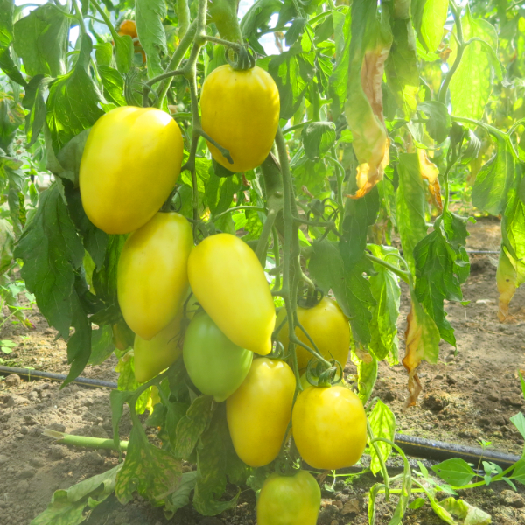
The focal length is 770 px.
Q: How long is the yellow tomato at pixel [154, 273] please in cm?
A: I make the yellow tomato at pixel [154, 273] about 9.2cm.
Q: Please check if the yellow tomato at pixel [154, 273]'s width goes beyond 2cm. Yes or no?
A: yes
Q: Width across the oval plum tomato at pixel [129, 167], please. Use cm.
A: 6.7cm or so.
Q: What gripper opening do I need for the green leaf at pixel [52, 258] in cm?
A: Probably around 5.6cm.
